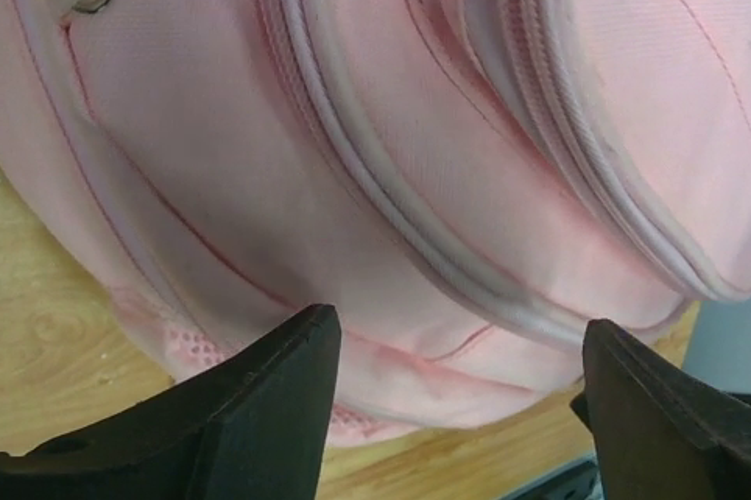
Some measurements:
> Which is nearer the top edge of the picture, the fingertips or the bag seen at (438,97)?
The bag seen at (438,97) is nearer the top of the picture than the fingertips.
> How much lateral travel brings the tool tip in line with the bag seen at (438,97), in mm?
4 mm to the left, roughly.
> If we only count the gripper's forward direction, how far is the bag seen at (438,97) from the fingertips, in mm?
Still 26 mm.
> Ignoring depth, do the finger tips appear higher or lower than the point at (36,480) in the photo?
The finger tips are higher in the photo.
